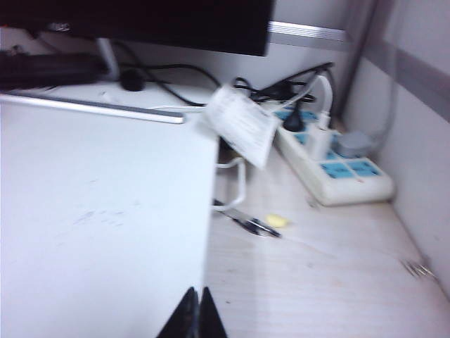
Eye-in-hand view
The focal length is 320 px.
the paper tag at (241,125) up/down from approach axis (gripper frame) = down 98 millimetres
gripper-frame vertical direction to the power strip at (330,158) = down
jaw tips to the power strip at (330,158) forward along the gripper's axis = 318 millimetres
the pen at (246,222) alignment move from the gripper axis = right 24 millimetres; down 159 millimetres
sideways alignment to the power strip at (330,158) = right 140 millimetres
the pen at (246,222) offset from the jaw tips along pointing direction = 213 millimetres
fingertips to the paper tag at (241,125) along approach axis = 343 millimetres
